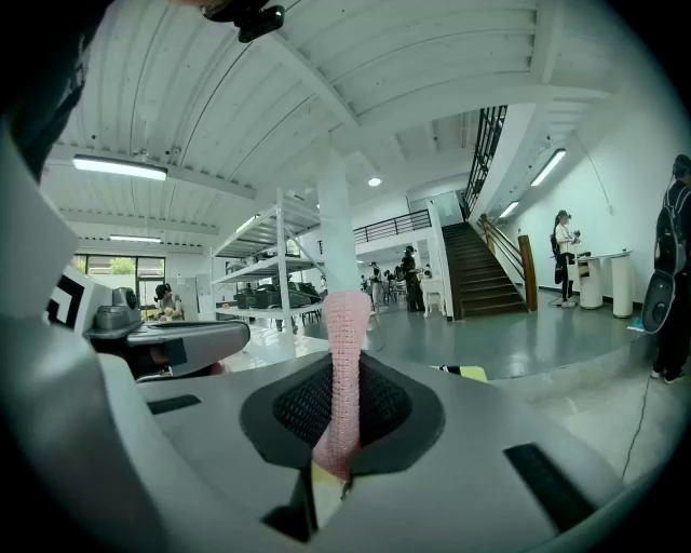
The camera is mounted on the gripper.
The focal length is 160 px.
| depth at point column 389, row 214 | 6.68 meters. |
| camera-to-pink cloth at column 346, row 346 distance | 0.09 meters. |
| depth of point column 411, row 183 | 5.40 meters. |
| range to point column 466, row 292 | 2.85 meters. |
| point column 265, row 184 range from camera | 2.38 meters. |
| Euclidean distance point column 452, row 309 to the pink cloth at column 346, row 346 | 3.10 meters. |
| Euclidean point column 376, row 337–point column 389, row 214 | 5.61 meters. |
